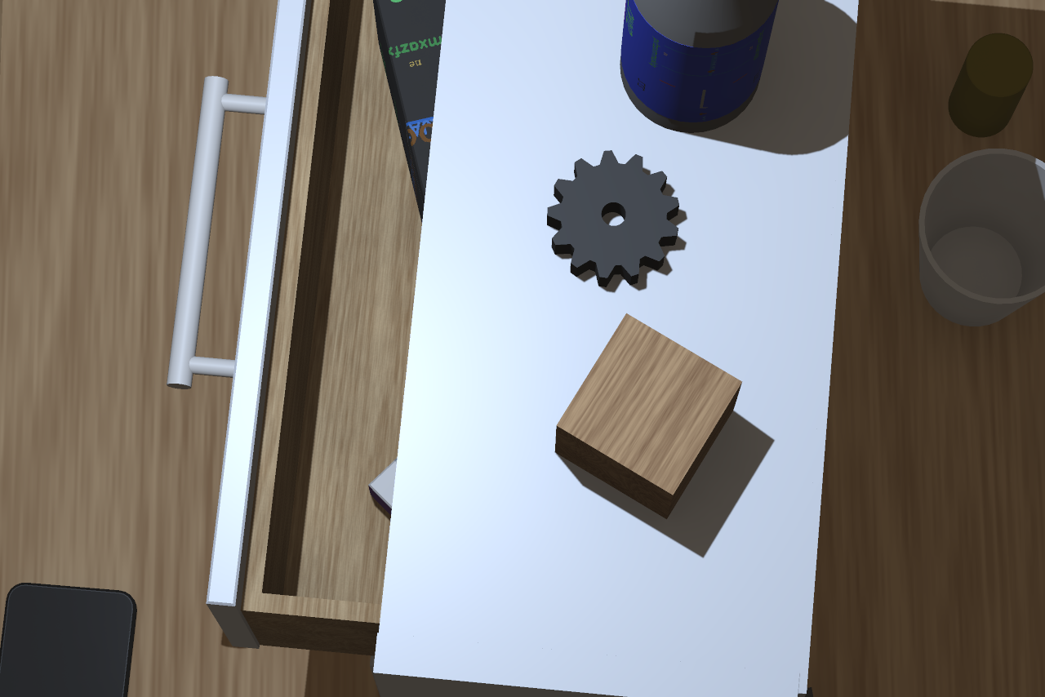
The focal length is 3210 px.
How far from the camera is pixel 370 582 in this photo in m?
1.443

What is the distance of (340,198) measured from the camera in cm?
148.4

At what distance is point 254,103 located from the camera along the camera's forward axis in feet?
4.676

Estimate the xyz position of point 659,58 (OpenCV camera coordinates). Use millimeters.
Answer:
(54, -114, 1263)

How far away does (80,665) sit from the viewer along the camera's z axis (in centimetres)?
173.8

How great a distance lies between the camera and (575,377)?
131.7cm

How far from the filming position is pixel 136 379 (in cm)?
178.3

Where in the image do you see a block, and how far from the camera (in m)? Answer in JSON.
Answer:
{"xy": [646, 415], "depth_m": 1.259}

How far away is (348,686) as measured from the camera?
5.722ft

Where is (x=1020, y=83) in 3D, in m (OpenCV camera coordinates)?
(0.271, -0.144, 1.744)

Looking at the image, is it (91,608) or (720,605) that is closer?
(720,605)

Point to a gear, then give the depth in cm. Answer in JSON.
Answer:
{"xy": [620, 198], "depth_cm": 131.9}

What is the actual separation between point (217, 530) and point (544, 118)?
21.9cm

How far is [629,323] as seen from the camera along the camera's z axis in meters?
1.268

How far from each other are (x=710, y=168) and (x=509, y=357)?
11.7cm

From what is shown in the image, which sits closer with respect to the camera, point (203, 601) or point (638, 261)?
point (638, 261)

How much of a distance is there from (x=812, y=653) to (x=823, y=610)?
0.024 metres

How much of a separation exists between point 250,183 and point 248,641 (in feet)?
1.485

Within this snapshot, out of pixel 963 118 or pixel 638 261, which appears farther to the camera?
pixel 963 118
